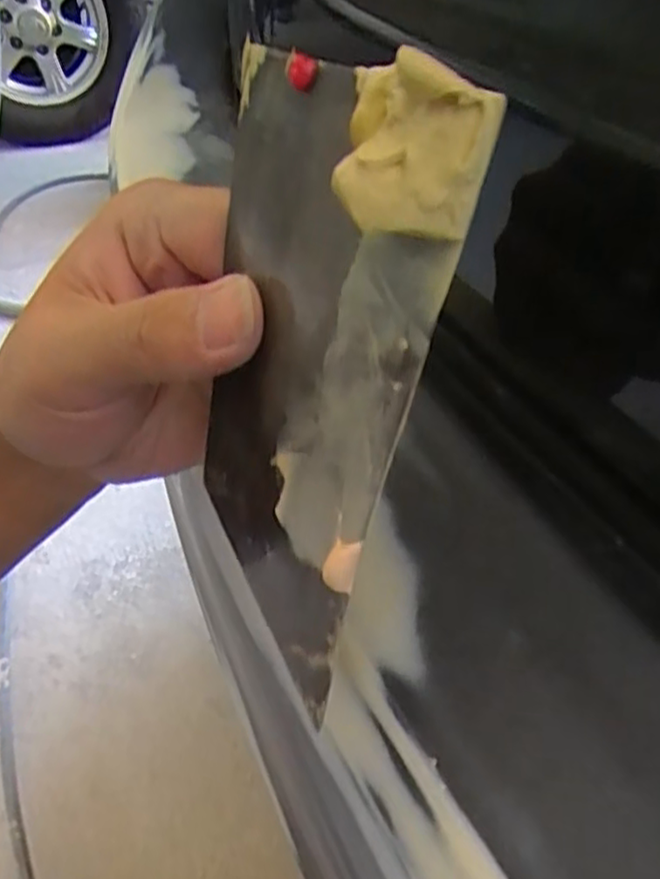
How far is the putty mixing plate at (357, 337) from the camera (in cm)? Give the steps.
Opposite edges: (379, 68), (314, 726)
Real span ≈ 14.4 cm
Span in pixels = √((379 − 314)² + (726 − 68)²) = 661 px
Focal length ≈ 690 px
Depth = focal length × real span ÷ span in pixels = 690 × 14.4 ÷ 661 = 15.0 cm
